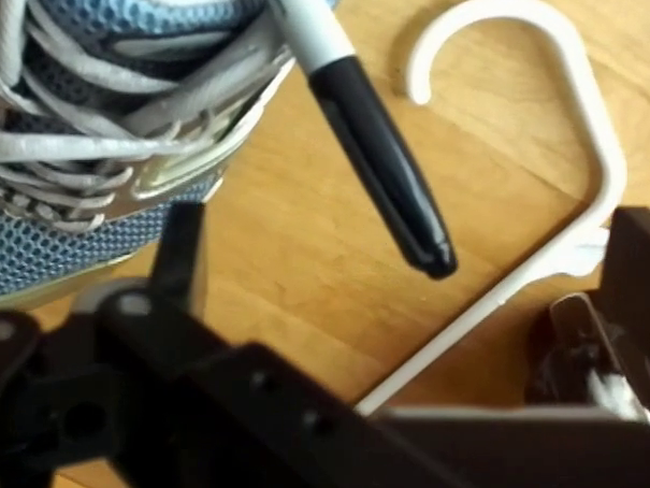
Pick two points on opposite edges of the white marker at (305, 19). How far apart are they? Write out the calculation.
Real size: about 1.2 cm
Edges: (281, 32), (328, 7)
Size in pixels = sqrt((328 - 281)^2 + (32 - 7)^2) = 53 px
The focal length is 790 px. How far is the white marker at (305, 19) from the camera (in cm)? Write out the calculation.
Depth = focal length * real size / size in pixels = 790 * 1.2 / 53 = 17.9 cm
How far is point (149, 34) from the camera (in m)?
0.173
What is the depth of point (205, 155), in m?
0.241
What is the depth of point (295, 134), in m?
0.302
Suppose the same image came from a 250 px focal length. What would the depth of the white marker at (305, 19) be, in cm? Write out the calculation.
Depth = focal length * real size / size in pixels = 250 * 1.2 / 53 = 5.7 cm
